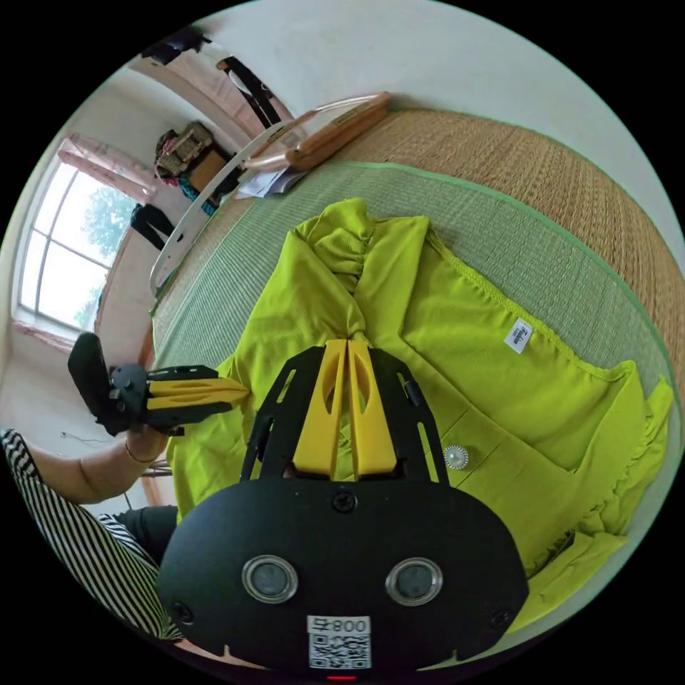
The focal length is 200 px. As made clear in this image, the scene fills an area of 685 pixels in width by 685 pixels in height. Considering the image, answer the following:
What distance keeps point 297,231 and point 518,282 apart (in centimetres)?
25.1

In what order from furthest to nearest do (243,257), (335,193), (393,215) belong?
(243,257) > (335,193) > (393,215)

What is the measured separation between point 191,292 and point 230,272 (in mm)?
190

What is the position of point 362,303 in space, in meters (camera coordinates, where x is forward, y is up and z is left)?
(0.185, 0.042, -0.016)

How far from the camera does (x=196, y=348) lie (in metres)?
0.339

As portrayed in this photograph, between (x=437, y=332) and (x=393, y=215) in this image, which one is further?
(x=393, y=215)

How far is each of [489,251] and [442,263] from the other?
0.051 m

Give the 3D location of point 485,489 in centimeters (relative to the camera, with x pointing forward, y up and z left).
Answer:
(10.8, -10.9, -10.7)

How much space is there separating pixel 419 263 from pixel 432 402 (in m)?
0.125

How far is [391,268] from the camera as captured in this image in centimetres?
17.6

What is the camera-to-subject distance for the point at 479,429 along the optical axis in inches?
4.83

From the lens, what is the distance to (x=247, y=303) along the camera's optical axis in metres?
0.288

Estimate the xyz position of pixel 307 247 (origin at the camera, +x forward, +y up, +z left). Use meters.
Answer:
(0.205, 0.112, 0.043)

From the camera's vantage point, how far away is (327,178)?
285 millimetres

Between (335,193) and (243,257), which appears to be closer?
(335,193)

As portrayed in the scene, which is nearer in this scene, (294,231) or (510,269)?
(510,269)

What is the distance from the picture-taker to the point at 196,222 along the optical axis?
1729mm

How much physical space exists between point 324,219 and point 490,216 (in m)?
0.190

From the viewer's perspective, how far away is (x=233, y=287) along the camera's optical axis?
321mm

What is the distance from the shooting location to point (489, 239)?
14.9 centimetres

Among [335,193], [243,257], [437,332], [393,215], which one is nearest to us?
[437,332]

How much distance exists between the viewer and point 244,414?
0.229 m

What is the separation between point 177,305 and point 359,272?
57.6cm
